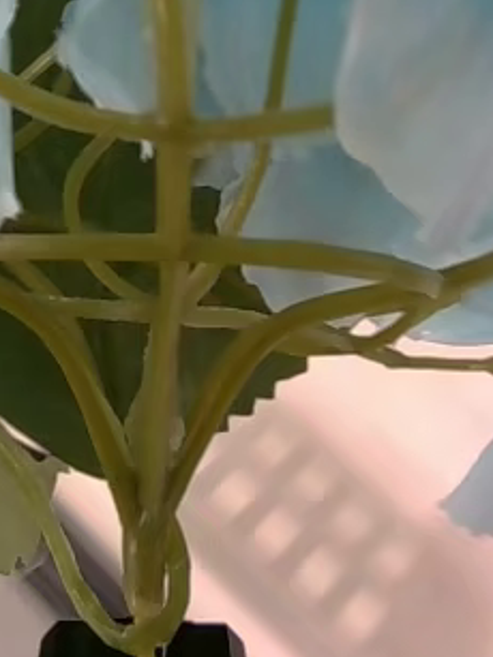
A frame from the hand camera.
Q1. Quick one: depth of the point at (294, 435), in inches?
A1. 17.3 in or so.

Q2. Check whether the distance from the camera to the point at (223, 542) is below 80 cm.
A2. Yes

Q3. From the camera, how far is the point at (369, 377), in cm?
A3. It's 41.0 cm away.

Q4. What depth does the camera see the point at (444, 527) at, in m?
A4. Its depth is about 0.424 m.

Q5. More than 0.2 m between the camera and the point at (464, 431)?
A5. Yes

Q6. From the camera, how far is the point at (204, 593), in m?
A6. It's about 0.374 m away.

